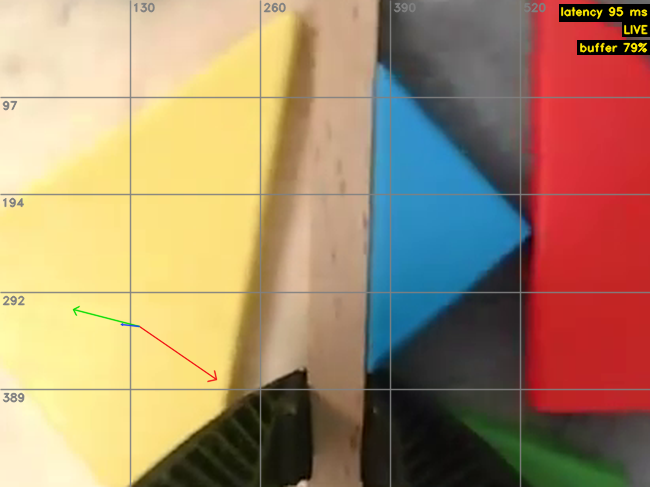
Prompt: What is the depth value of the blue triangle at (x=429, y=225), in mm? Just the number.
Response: 108

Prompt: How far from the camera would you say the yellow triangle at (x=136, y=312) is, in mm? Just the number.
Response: 115

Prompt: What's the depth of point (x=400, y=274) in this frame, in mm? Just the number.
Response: 110

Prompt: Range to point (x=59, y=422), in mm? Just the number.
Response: 119

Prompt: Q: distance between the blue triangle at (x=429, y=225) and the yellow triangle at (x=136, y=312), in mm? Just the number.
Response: 48

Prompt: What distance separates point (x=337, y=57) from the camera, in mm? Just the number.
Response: 110

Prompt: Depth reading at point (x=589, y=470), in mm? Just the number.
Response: 111

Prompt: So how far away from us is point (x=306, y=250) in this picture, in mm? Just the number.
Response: 119

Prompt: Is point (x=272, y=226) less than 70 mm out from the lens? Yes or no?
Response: No.

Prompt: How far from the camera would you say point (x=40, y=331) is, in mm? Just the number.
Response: 118

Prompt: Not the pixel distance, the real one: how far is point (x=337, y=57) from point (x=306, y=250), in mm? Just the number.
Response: 31

